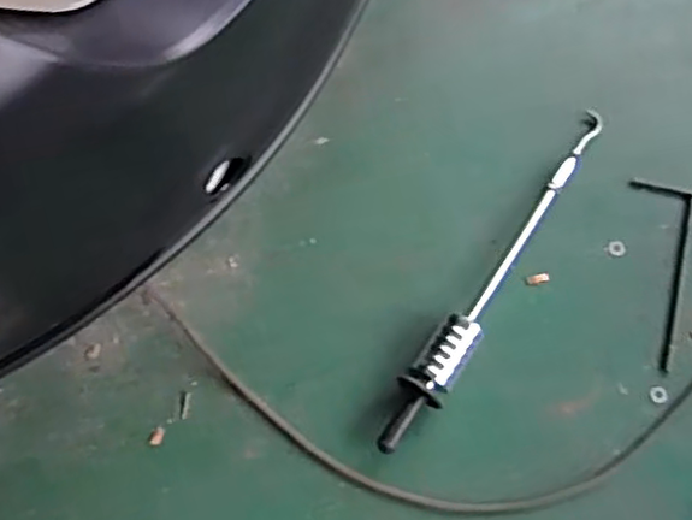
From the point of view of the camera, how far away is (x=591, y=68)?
1375mm

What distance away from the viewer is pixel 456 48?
1383 mm

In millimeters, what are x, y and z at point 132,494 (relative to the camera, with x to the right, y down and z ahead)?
(-303, 332, 1145)

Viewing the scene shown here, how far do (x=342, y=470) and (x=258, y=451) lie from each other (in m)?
0.124

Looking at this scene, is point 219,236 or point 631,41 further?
point 631,41

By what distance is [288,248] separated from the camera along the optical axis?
4.161 ft

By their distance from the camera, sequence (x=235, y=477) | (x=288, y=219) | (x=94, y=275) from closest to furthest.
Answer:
(x=94, y=275) → (x=235, y=477) → (x=288, y=219)

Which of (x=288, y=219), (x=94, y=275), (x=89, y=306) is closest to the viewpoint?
(x=94, y=275)

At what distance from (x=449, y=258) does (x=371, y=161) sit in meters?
0.203

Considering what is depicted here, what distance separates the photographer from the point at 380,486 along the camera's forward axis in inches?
45.71

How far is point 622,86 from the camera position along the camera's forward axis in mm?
1371

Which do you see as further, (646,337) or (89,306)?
(646,337)

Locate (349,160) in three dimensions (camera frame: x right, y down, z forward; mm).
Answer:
(6, -159, 1307)

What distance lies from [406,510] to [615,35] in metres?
0.863

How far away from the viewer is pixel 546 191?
4.220 ft

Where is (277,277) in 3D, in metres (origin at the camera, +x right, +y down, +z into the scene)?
(-0.106, 0.027, 1.250)

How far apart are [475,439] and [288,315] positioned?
330mm

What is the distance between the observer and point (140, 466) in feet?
3.791

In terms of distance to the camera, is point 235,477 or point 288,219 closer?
point 235,477

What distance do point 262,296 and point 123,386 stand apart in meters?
0.244

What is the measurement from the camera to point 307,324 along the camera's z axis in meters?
1.218

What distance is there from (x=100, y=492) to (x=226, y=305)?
12.71 inches

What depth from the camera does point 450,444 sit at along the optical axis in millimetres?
1178
